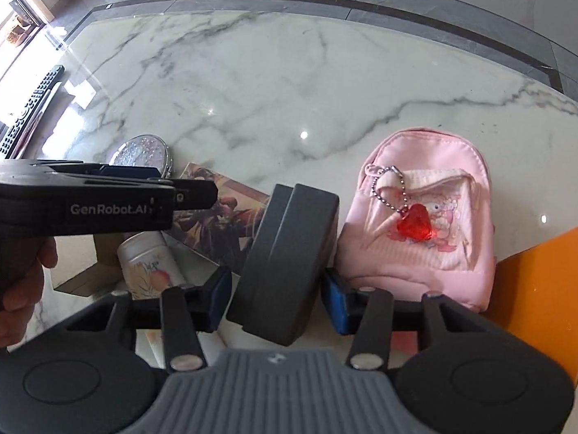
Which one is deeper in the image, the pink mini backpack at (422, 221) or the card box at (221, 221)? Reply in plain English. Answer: The card box is more distant.
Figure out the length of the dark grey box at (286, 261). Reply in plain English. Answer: It comes to about 65 millimeters.
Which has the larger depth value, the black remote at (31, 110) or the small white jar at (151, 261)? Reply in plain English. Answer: The more distant is the black remote.
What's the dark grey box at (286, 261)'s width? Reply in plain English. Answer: Maybe 29 millimeters.
